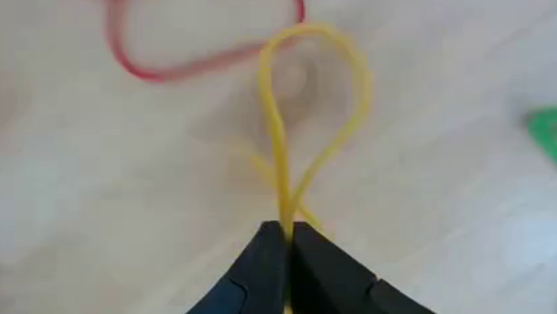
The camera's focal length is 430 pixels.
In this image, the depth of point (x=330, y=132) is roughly 17.5 cm.
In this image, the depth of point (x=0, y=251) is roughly 18.2 cm.
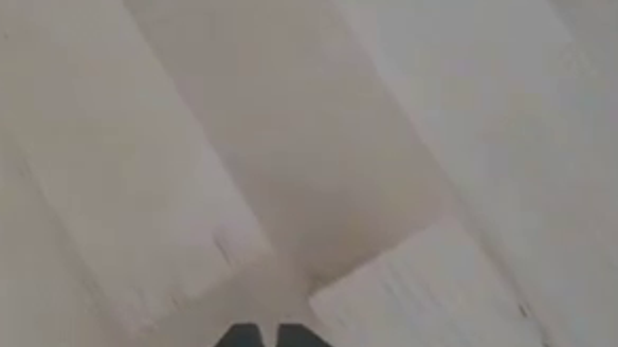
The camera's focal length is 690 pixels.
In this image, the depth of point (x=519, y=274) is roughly 18.1 cm.
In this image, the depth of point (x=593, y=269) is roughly 18.1 cm.
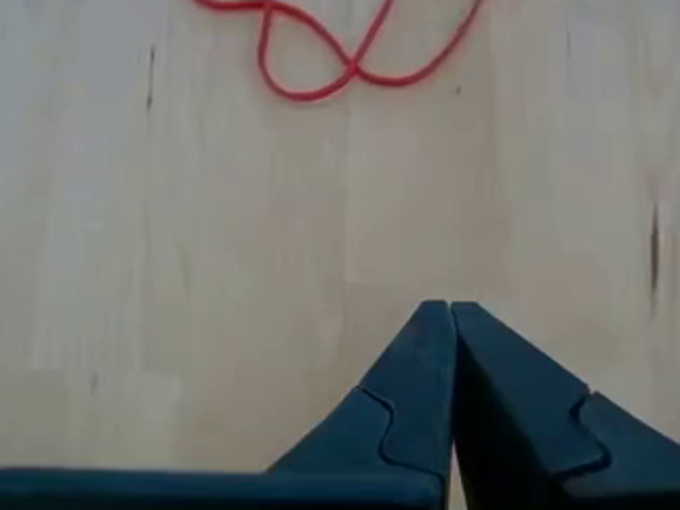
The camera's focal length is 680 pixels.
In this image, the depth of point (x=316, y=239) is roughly 21.2 cm.
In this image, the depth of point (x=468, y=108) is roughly 22.1 cm.
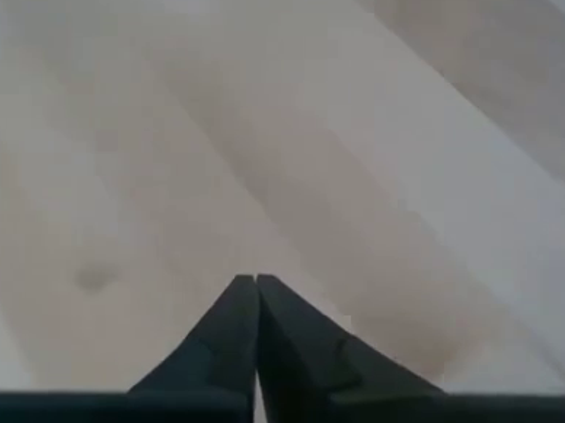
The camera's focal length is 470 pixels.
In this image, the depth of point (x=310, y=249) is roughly 20.2 cm.
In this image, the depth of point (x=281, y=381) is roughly 8.4 cm.
